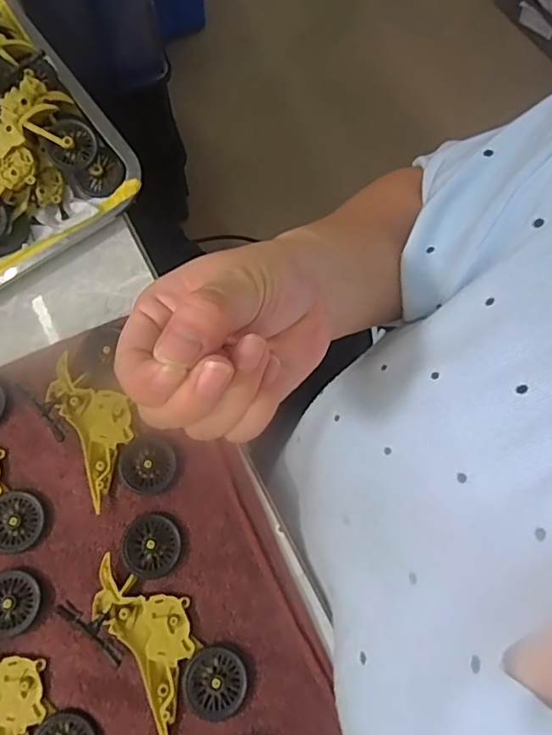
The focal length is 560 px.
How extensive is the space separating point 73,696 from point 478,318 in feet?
1.035

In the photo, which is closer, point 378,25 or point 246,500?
point 246,500

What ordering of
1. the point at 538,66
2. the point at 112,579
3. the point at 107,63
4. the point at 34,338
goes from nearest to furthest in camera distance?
the point at 112,579 → the point at 34,338 → the point at 107,63 → the point at 538,66

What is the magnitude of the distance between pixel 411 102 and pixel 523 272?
5.050 feet

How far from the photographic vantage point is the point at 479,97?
1529 millimetres

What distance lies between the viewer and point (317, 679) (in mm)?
352

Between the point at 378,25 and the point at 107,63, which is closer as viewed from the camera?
the point at 107,63

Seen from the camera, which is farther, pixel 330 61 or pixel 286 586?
pixel 330 61

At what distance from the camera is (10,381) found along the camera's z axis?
0.388 meters

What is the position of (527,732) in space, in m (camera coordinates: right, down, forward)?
(0.090, 0.131, 0.218)

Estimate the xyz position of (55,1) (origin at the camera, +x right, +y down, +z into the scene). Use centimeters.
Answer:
(-27.6, -45.9, 65.9)

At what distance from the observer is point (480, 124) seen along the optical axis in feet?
5.028

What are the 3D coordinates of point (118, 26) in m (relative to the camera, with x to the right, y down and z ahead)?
(-0.219, -0.475, 0.738)

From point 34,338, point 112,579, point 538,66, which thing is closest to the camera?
point 112,579

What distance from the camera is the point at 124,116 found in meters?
1.125

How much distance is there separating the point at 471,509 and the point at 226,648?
0.193 metres

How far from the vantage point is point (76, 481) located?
0.377m

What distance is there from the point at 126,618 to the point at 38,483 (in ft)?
0.340

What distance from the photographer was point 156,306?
0.753ft

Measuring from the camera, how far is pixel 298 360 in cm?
25.4

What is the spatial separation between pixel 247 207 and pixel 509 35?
900mm

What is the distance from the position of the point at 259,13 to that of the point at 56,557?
1.631m

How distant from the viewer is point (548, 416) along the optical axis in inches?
8.68
